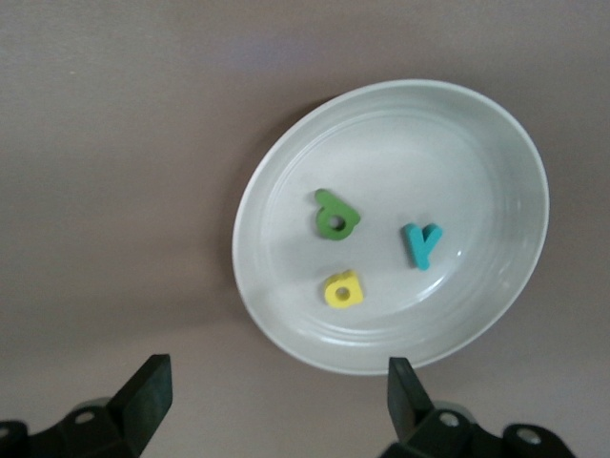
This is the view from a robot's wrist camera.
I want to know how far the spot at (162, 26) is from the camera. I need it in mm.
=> ~188mm
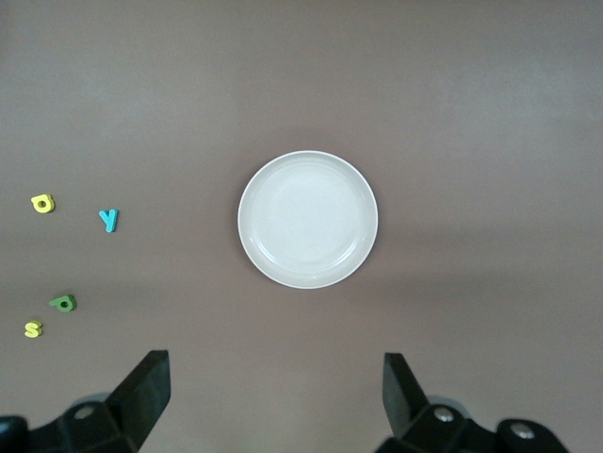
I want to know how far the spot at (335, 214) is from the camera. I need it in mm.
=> ~534mm
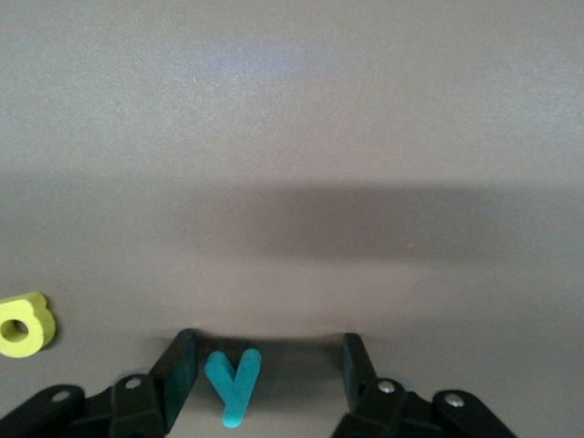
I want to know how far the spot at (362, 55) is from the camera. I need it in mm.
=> ~130mm
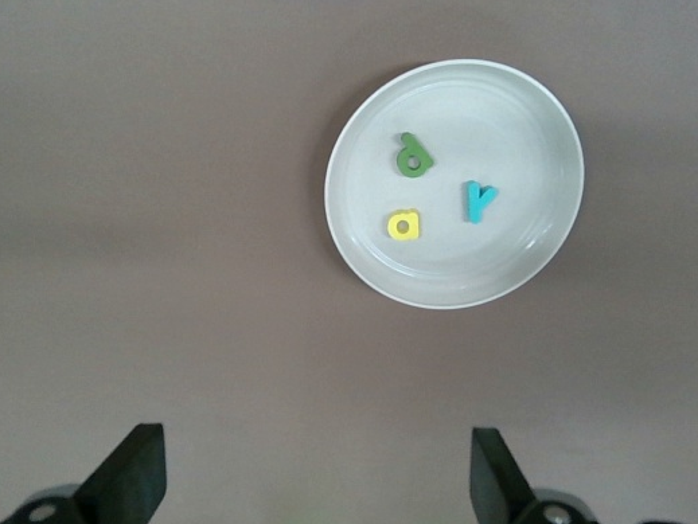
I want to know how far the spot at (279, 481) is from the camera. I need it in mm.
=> ~552mm
